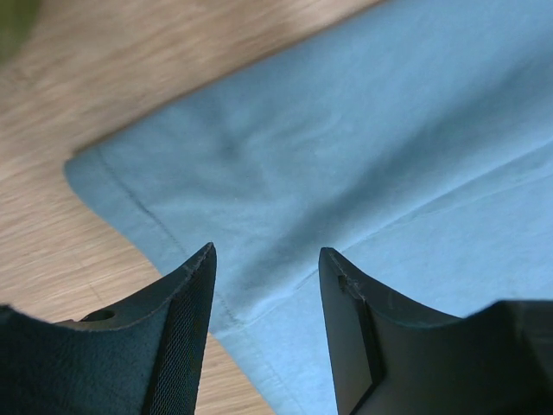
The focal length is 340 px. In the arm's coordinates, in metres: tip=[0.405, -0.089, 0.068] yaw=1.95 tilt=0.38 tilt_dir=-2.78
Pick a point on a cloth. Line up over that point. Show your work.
Cloth: pixel (389, 142)
Going straight down, the gripper lands at: (269, 199)
Gap right in the picture ≈ 0.063 m
Gap up in the picture ≈ 0.034 m
Picture right, in the arm's axes = (cos(yaw), sin(yaw)) = (cos(1.95), sin(1.95)) = (-0.370, 0.929)
Picture up, in the arm's axes = (-sin(yaw), cos(yaw)) = (-0.929, -0.370)
Move = gap right × picture right + gap up × picture up = 0.063 × (-0.370, 0.929) + 0.034 × (-0.929, -0.370) = (-0.055, 0.046) m
Target = tip + move = (0.405, -0.089) + (-0.055, 0.046) = (0.350, -0.043) m
Distance to move = √((-0.055)² + 0.046²) = 0.072 m
Already lined up (within 0.02 m)? 0.072 ≥ 0.02, so no
